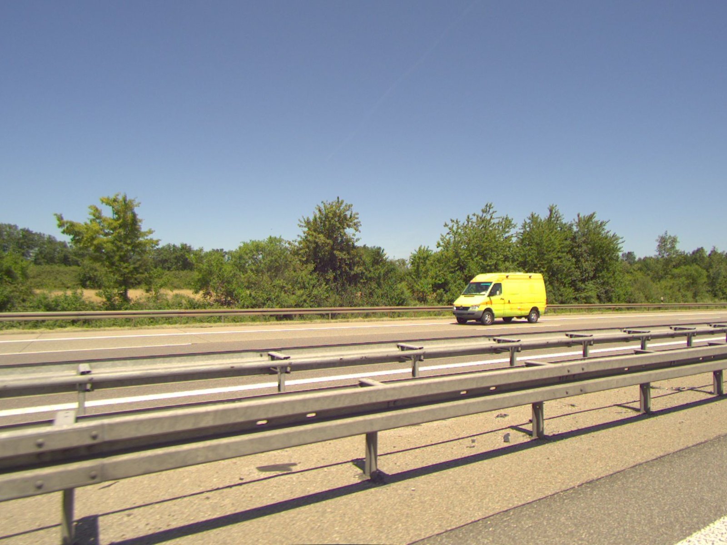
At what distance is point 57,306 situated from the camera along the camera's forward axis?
19991 millimetres

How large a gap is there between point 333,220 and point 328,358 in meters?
23.4

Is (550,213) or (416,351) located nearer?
(416,351)

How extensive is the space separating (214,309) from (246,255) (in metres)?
5.94

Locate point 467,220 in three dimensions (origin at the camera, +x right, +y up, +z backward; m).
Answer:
(8.32, 3.96, -36.35)

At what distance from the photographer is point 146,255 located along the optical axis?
76.9 feet

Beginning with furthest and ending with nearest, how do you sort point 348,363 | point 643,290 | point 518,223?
point 643,290 > point 518,223 > point 348,363

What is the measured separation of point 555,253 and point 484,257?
1029cm

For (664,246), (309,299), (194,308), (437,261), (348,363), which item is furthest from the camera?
(664,246)

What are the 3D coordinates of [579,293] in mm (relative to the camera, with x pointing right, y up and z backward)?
(19491, -1820, -41287)

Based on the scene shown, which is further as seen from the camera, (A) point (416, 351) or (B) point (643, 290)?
(B) point (643, 290)

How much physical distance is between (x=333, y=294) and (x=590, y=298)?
2776cm

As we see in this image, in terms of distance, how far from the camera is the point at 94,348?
11.1m

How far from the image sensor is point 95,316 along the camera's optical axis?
2051 cm

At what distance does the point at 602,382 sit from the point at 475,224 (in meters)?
32.0

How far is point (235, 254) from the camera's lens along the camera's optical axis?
26241 millimetres

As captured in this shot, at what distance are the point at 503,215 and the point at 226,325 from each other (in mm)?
29443

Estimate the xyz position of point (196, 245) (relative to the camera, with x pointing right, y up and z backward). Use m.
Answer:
(-9.47, 1.49, -25.07)

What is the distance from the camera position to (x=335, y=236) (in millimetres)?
27711

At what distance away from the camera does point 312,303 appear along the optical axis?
26.8m

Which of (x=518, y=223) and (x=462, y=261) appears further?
(x=518, y=223)

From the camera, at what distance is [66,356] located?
32.0 ft

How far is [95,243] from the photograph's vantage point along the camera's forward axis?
70.4 ft
